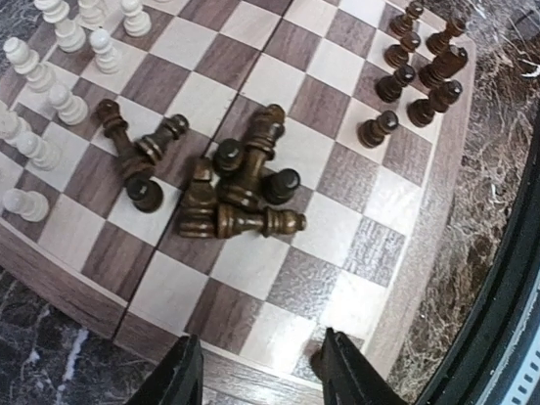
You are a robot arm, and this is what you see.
Distance of the small dark brown pawn at (396, 55) from the gripper fingertips in metres? Just the number.
0.179
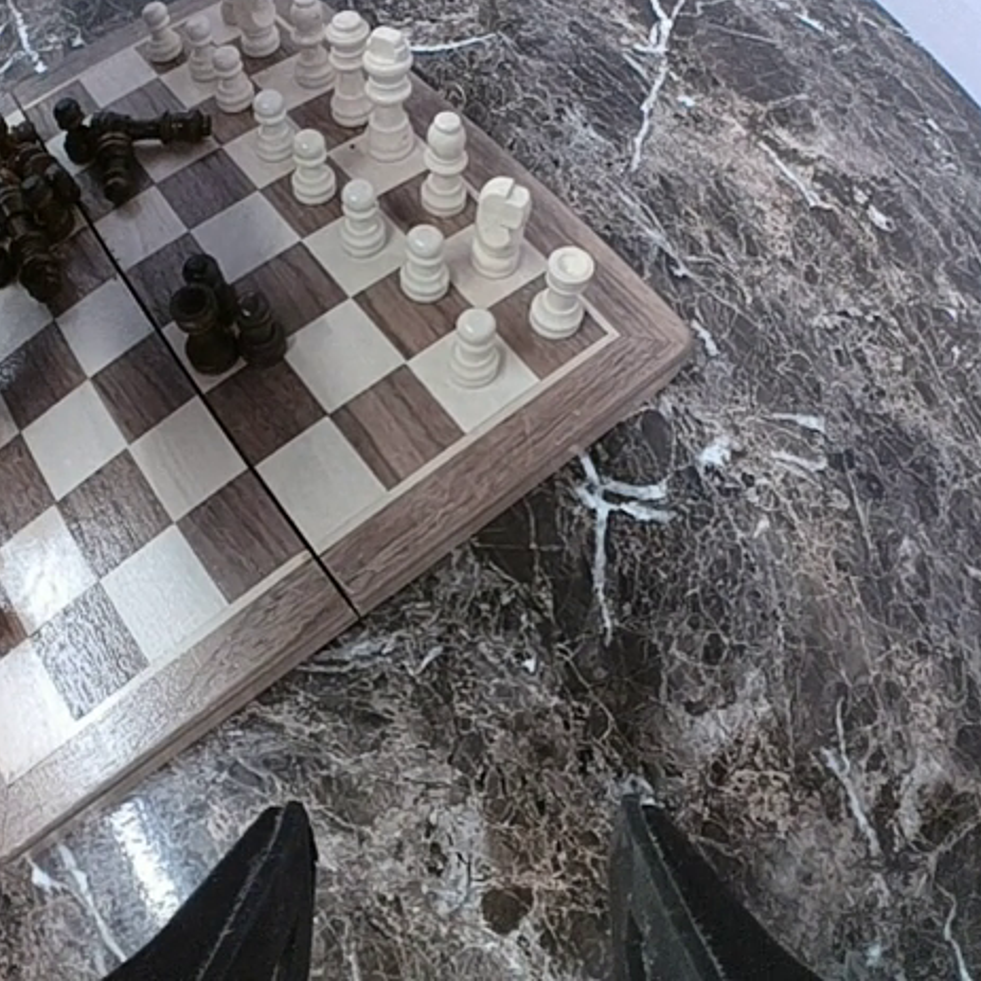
Distance of the small dark brown pawn at (212, 350) from the gripper fingertips in metres? Just the number.
0.167
